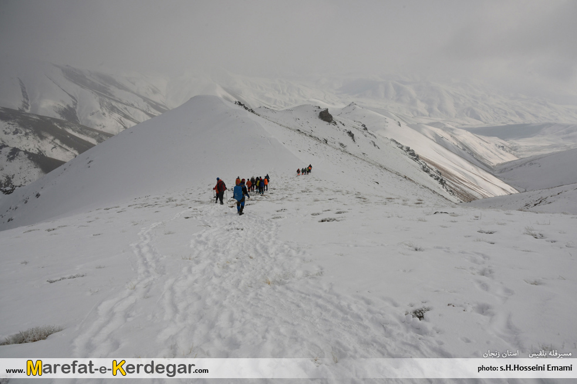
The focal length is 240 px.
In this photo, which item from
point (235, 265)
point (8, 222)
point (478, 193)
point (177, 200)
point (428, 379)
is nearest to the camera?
point (428, 379)

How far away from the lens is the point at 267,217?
40.2 ft

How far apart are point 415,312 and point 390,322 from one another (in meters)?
0.53

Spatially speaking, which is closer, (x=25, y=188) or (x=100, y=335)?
(x=100, y=335)

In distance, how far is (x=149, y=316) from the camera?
442 centimetres

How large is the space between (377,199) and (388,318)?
14875 mm

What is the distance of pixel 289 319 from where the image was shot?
13.9 ft

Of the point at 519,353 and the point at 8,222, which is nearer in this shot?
the point at 519,353

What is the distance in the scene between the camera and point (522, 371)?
287 centimetres

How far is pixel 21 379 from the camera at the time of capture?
9.99 ft

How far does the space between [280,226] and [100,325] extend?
23.6 ft

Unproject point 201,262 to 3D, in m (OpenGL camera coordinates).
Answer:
(-2.62, -2.11, -7.07)

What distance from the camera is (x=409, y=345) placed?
3.41 meters

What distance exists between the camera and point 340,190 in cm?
2208

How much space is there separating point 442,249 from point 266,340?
17.9 feet

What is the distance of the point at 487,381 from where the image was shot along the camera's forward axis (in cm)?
284

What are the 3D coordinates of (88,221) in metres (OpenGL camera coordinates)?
(-11.57, -1.70, -13.69)

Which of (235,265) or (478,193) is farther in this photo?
(478,193)

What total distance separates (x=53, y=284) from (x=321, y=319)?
645 cm

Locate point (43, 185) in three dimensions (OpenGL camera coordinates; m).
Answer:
(-48.07, 1.27, -46.25)

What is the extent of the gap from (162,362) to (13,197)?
2973 inches

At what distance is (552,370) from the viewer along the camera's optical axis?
2816 mm

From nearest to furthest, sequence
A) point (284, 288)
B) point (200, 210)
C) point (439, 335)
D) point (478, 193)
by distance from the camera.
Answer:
point (439, 335), point (284, 288), point (200, 210), point (478, 193)
